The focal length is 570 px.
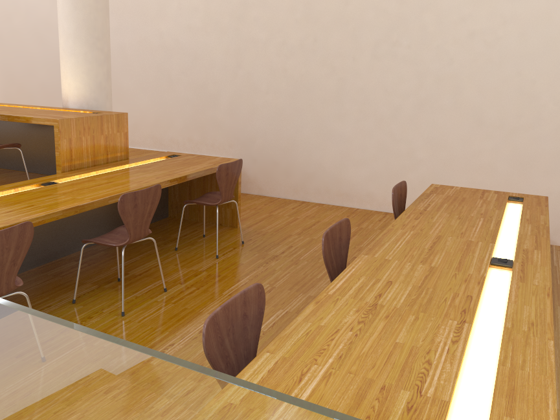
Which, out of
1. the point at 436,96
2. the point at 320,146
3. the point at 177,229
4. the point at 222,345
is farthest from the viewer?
the point at 320,146

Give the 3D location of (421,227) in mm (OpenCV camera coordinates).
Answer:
(732, 90, 2980)

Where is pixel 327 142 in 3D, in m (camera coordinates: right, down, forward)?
(0.48, -0.70, 5.88)

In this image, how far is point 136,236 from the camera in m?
3.28

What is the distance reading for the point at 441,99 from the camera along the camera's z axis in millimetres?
5348

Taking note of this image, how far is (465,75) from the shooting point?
5218 mm

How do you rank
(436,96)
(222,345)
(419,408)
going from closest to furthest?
(419,408), (222,345), (436,96)

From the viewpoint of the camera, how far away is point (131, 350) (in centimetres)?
128

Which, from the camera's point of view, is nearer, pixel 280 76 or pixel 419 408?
pixel 419 408

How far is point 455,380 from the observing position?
1.52 metres

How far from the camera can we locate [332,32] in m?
5.63

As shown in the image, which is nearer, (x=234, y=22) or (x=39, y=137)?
(x=39, y=137)

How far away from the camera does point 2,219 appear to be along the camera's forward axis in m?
2.84

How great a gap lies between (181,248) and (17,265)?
195 centimetres

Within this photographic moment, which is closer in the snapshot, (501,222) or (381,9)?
(501,222)

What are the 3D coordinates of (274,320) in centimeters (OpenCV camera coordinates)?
(-3, 62, 323)

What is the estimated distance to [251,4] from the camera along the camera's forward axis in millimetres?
5906

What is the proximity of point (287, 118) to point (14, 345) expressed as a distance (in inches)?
188

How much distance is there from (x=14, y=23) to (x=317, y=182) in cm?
450

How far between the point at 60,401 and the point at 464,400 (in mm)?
1020

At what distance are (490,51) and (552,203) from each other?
57.5 inches

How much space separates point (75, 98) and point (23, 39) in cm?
306

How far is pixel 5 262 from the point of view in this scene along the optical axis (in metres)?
2.42
